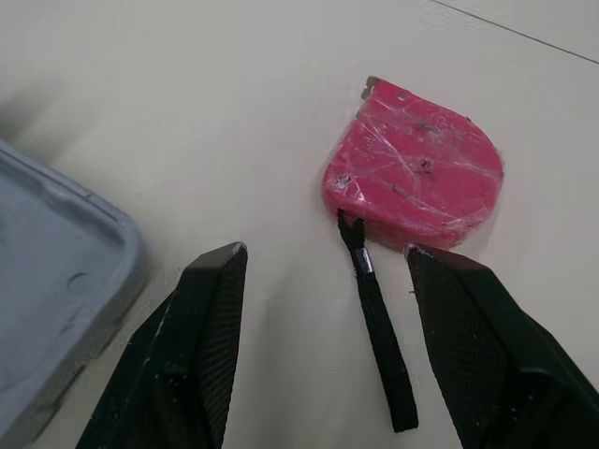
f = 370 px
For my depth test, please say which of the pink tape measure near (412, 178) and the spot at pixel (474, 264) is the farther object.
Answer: pink tape measure near (412, 178)
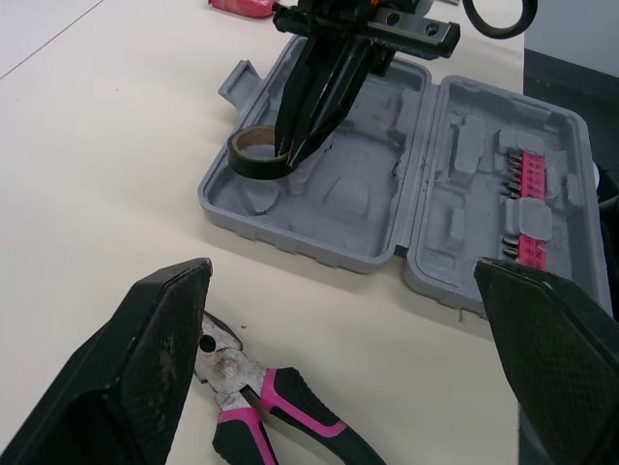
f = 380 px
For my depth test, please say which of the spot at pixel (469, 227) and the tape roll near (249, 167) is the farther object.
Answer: spot at pixel (469, 227)
